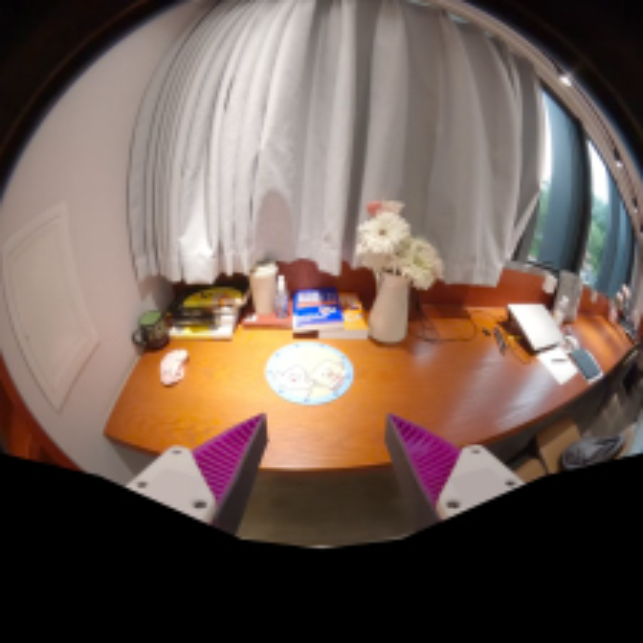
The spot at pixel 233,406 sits fifteen inches from the camera.
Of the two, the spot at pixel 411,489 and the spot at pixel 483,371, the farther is the spot at pixel 483,371.
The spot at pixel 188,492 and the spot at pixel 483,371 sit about twenty-three inches from each other.
